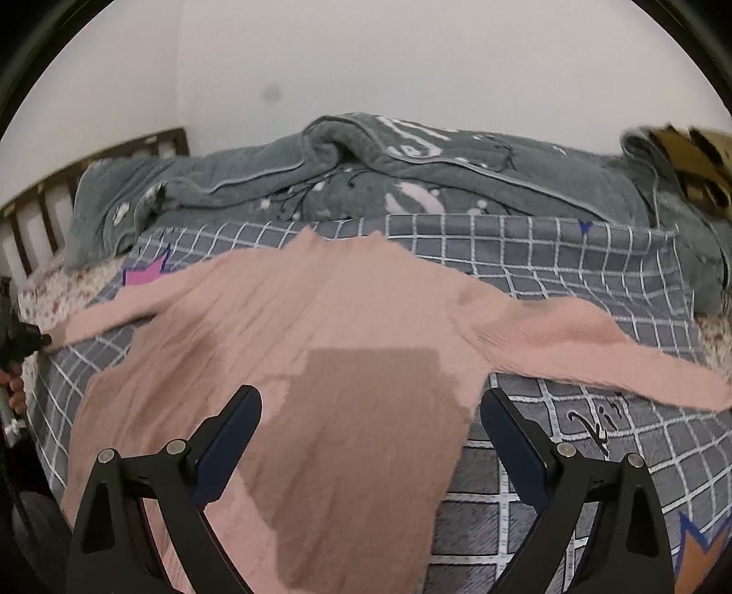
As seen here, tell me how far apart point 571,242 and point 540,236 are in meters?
0.050

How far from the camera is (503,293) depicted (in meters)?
0.298

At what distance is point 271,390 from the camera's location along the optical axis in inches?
7.76

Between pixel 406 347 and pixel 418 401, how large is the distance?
0.185 ft

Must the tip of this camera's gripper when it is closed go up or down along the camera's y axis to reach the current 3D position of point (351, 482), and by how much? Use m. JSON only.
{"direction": "down", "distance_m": 0.061}

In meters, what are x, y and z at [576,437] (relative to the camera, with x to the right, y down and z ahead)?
(0.142, 0.088, 0.143)

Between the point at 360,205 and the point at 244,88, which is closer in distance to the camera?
the point at 360,205

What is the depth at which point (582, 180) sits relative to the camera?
1.118ft

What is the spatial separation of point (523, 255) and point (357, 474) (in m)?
0.349

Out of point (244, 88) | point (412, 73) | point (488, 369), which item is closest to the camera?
point (488, 369)

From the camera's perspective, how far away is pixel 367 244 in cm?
38.3

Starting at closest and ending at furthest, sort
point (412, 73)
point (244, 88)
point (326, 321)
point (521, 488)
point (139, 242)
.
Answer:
point (521, 488)
point (326, 321)
point (139, 242)
point (412, 73)
point (244, 88)

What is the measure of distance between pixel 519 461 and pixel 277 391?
0.171m

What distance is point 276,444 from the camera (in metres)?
0.158

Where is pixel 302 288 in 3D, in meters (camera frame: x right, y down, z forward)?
(-0.078, -0.027, 0.315)

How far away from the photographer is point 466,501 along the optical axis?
12.6 centimetres

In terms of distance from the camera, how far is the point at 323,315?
0.272m

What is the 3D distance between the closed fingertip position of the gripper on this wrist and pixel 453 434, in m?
0.075

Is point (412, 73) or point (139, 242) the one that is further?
point (412, 73)

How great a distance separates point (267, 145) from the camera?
529 mm

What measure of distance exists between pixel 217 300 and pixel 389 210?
0.281 meters

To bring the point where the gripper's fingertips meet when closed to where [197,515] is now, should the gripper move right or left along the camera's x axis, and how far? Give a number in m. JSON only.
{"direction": "left", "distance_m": 0.039}

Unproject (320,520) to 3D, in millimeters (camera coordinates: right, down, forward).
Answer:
(-28, 113, 120)

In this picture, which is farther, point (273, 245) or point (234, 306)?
point (273, 245)

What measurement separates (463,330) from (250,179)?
469 millimetres

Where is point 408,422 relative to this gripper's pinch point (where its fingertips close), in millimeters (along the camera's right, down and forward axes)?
(23, 36, 45)

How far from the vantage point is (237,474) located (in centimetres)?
13.8
